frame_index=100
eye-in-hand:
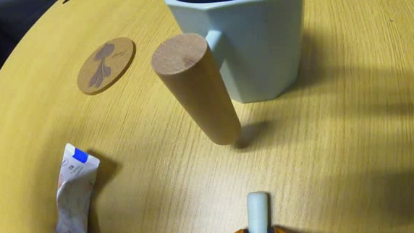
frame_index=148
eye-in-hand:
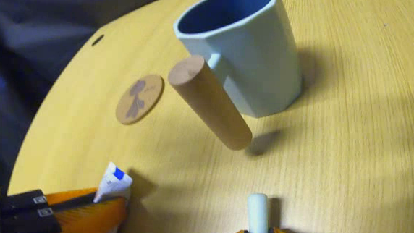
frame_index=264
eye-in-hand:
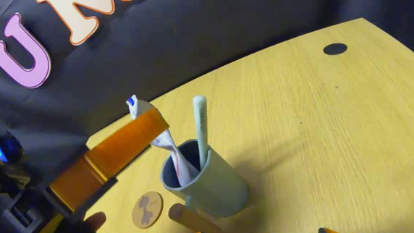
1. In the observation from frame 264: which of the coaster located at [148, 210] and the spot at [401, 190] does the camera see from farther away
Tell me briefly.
The coaster located at [148, 210], by depth.
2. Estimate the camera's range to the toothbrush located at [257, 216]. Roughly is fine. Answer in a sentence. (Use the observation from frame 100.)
The depth is 124 mm.
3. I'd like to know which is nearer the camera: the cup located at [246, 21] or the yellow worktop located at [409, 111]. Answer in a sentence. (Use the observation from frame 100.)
The cup is closer to the camera.
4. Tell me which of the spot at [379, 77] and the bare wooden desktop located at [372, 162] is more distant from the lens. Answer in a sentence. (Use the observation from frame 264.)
I think the spot at [379, 77].
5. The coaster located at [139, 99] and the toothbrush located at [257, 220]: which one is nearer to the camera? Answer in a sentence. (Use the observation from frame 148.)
The toothbrush is closer.
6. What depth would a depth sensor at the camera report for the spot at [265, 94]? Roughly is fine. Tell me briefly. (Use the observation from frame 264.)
Roughly 444 mm from the viewpoint.
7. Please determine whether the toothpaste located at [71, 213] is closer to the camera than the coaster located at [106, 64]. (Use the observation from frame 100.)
Yes.
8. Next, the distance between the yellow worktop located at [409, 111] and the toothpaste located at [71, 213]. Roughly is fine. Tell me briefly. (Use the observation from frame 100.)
Around 279 mm.
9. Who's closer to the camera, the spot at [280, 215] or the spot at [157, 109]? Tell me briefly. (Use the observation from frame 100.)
the spot at [280, 215]
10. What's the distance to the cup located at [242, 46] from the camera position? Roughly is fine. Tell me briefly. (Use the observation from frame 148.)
Around 128 mm.
